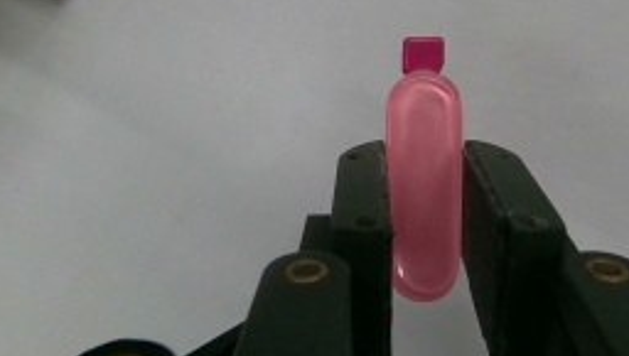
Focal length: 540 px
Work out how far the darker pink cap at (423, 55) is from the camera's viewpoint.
Approximately 3.7 inches.

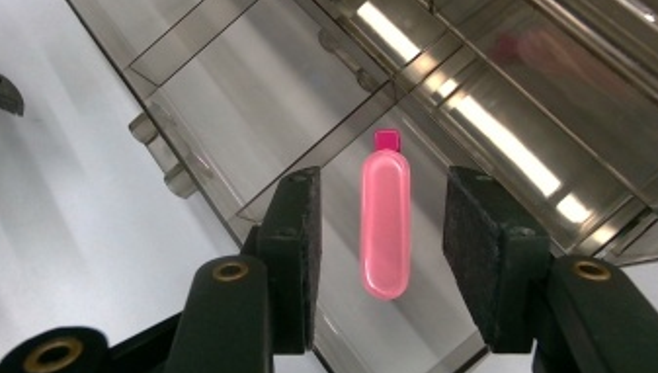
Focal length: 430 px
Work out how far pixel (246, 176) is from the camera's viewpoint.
Approximately 7.4 inches.

